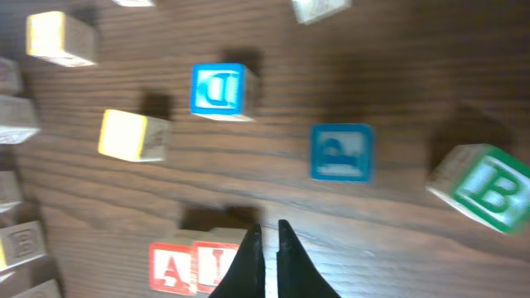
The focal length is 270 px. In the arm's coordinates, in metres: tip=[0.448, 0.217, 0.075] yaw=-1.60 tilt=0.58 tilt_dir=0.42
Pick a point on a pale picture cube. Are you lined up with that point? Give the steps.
Pale picture cube: at (61, 37)
Where the gripper would land: (296, 212)
Error right in the picture ~ -0.163 m
Error up in the picture ~ 0.119 m
Picture right, in the arm's axes = (cos(yaw), sin(yaw)) = (cos(-1.60), sin(-1.60)) = (-0.029, -1.000)
Picture up, in the arm's axes = (-sin(yaw), cos(yaw)) = (1.000, -0.029)
Move = error right * picture right + error up * picture up = -0.163 * (-0.029, -1.000) + 0.119 * (1.000, -0.029) = (0.124, 0.160) m
New position = tip + move = (0.448, 0.217) + (0.124, 0.160) = (0.572, 0.377) m
Distance to move = sqrt(0.124**2 + 0.160**2) = 0.202 m
Lined up (within 0.02 m)? 0.202 >= 0.02, so no
